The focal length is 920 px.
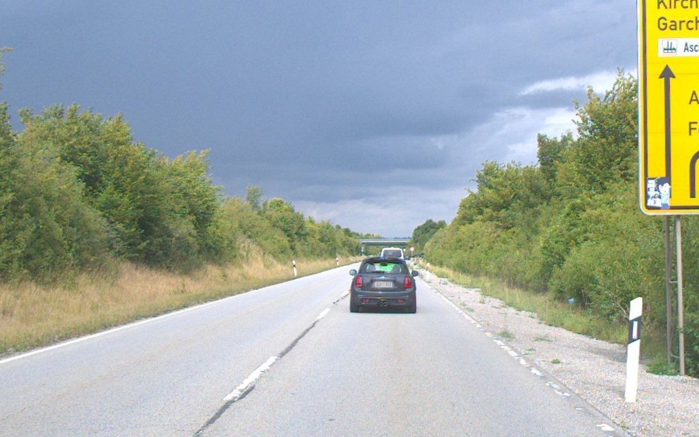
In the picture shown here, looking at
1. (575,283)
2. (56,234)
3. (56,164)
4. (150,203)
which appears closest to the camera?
(575,283)

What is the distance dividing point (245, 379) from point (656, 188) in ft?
20.2

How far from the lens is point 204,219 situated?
50.2 m

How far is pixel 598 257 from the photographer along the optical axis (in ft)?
80.0

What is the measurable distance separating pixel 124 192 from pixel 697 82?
28425mm

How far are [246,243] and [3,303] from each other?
51111 millimetres

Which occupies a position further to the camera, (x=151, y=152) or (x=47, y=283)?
(x=151, y=152)

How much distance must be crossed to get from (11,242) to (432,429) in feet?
64.4

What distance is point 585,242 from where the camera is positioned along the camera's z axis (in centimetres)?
2688

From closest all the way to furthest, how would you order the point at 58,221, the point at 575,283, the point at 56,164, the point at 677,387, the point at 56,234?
the point at 677,387 < the point at 575,283 < the point at 56,234 < the point at 58,221 < the point at 56,164

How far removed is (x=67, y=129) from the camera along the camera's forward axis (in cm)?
3815

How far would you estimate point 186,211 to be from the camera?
148ft

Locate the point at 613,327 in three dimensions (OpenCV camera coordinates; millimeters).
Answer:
(5895, 2325, 20077)

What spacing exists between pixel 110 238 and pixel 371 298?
16712mm

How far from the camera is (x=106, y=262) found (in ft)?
105

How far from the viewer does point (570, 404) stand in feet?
30.3

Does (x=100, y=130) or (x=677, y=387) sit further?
(x=100, y=130)

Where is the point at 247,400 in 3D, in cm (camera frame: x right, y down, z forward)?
(-104, 177, 939)

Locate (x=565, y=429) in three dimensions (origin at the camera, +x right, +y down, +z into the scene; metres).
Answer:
(1.88, 1.76, 7.86)

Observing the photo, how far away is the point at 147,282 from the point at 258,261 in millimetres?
34334

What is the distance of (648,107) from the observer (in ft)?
40.1

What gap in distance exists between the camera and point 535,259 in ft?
125

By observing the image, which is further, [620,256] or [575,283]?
[575,283]
